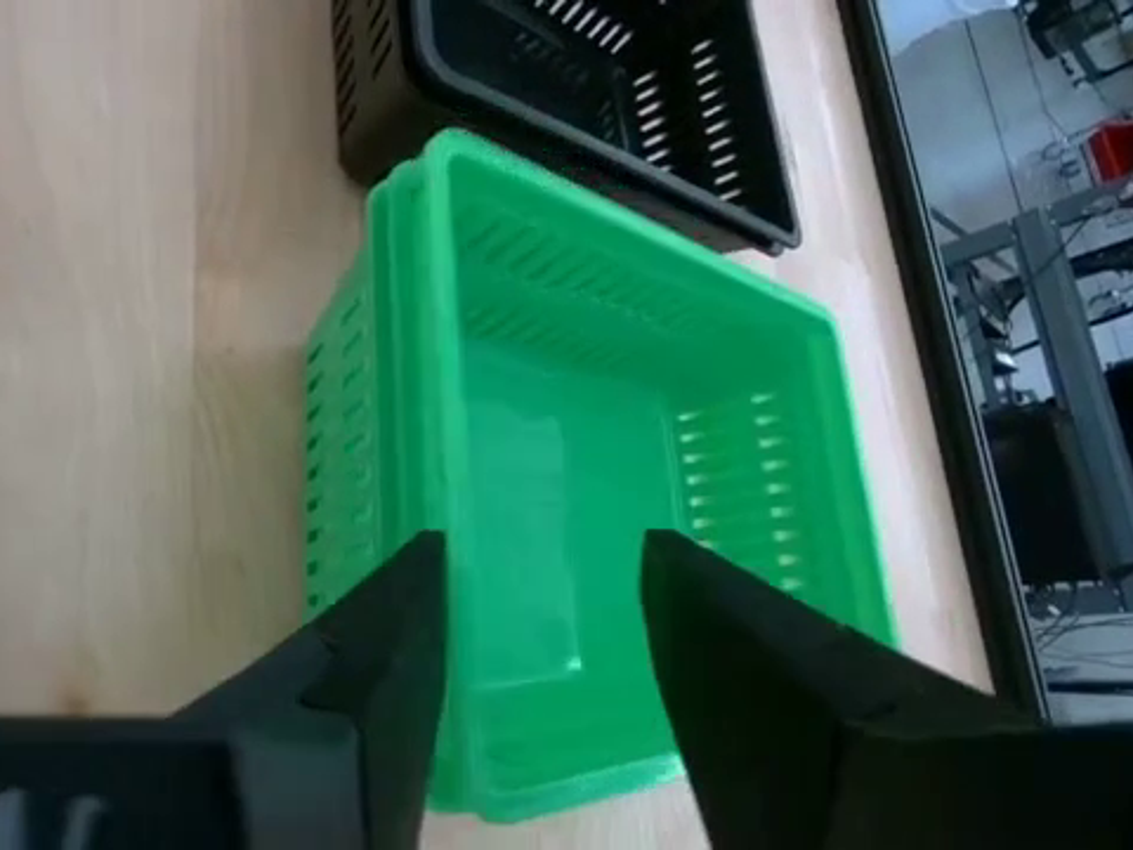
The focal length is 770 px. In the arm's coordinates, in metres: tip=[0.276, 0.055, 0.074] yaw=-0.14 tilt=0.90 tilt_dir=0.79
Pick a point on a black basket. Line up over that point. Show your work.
Black basket: pixel (612, 86)
Going straight down, the gripper lands at: (291, 600)
Error right in the image ~ 0.112 m
Error up in the image ~ 0.197 m
Image right, in the arm's axes = (cos(yaw), sin(yaw)) = (cos(-0.14), sin(-0.14)) = (0.990, -0.140)
Image up, in the arm's axes = (-sin(yaw), cos(yaw)) = (0.140, 0.990)
Move = error right * image right + error up * image up = 0.112 * (0.990, -0.140) + 0.197 * (0.140, 0.990) = (0.138, 0.179) m
New position = tip + move = (0.276, 0.055) + (0.138, 0.179) = (0.414, 0.234) m
Length of the move = sqrt(0.138**2 + 0.179**2) = 0.226 m
Already lined up (within 0.02 m)? 0.226 >= 0.02, so no
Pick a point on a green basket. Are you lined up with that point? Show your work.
Green basket: pixel (574, 388)
Going straight down, the gripper lands at: (291, 600)
Error right in the image ~ 0.078 m
Error up in the image ~ 0.064 m
Image right, in the arm's axes = (cos(yaw), sin(yaw)) = (cos(-0.14), sin(-0.14)) = (0.990, -0.140)
Image up, in the arm's axes = (-sin(yaw), cos(yaw)) = (0.140, 0.990)
Move = error right * image right + error up * image up = 0.078 * (0.990, -0.140) + 0.064 * (0.140, 0.990) = (0.086, 0.052) m
New position = tip + move = (0.276, 0.055) + (0.086, 0.052) = (0.362, 0.107) m
Length of the move = sqrt(0.086**2 + 0.052**2) = 0.100 m
Lined up (within 0.02 m)? 0.100 >= 0.02, so no
